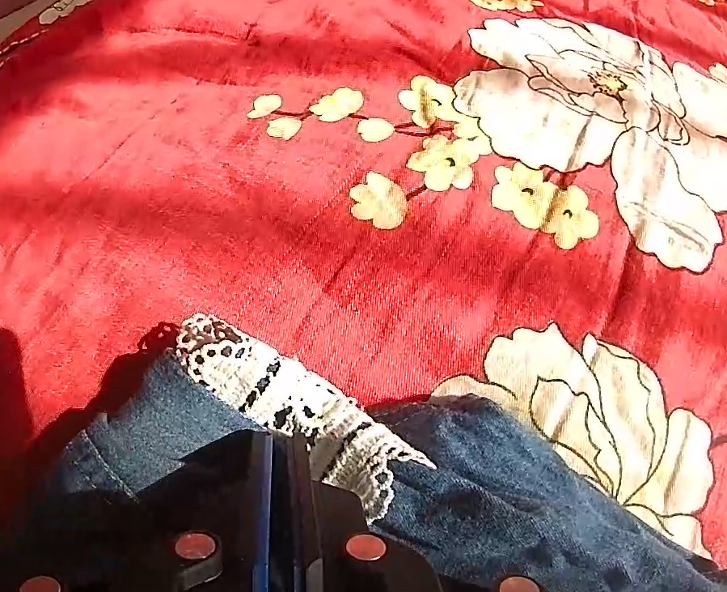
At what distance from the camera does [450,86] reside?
0.679ft

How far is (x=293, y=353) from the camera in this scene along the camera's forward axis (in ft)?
0.496

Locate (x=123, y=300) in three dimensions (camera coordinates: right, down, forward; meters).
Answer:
(-0.086, 0.001, 0.163)

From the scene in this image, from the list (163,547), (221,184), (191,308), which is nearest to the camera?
(163,547)

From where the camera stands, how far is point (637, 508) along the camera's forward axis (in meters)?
0.122

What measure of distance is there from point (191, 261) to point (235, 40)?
0.465ft

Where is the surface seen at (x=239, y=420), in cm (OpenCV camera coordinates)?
(-2.7, 2.8, 10.6)

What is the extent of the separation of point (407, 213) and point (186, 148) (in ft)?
0.334

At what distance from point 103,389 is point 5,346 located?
0.056 metres

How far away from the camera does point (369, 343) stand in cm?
15.2

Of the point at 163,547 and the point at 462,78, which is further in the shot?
the point at 462,78

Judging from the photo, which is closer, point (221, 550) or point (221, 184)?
point (221, 550)

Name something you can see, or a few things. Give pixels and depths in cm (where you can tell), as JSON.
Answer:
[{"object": "lace hem", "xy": [283, 391]}, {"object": "red floral bedspread", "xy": [300, 133], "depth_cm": 19.7}]

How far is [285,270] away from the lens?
166 millimetres

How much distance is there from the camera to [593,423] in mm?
137

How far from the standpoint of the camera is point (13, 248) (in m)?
0.182

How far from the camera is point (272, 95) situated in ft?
0.694
